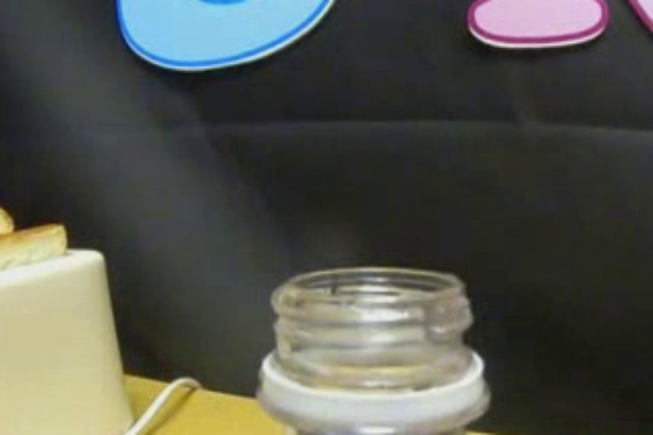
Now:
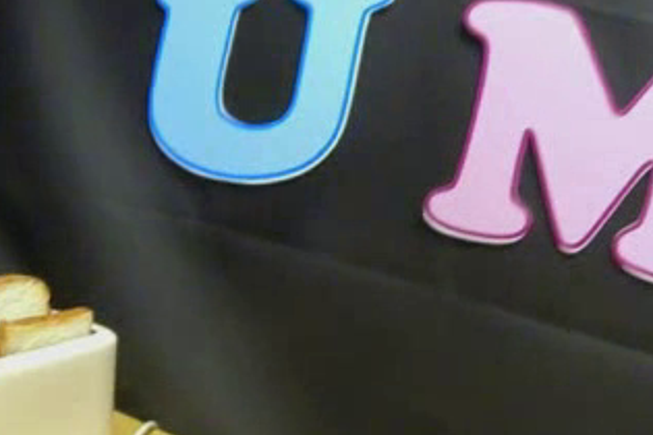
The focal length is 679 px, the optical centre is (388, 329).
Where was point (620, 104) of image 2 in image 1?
out of view
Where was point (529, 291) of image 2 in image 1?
[628, 102]
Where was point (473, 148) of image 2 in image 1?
out of view
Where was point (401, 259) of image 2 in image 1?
[458, 100]
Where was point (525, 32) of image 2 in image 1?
out of view
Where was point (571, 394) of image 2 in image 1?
out of view
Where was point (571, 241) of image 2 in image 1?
out of view
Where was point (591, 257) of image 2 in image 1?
out of view
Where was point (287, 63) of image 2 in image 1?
out of view
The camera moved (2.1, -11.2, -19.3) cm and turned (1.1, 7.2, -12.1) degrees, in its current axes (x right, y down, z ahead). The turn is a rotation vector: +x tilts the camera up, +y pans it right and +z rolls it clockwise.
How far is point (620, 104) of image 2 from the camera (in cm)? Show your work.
In image 1: out of view, so can't triangulate
Depth by eye ≈ 63.9 cm
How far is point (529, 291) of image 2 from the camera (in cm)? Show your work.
In image 1: (628, 102)
Lens distortion: too large to triangulate
Depth by eye ≈ 69.3 cm
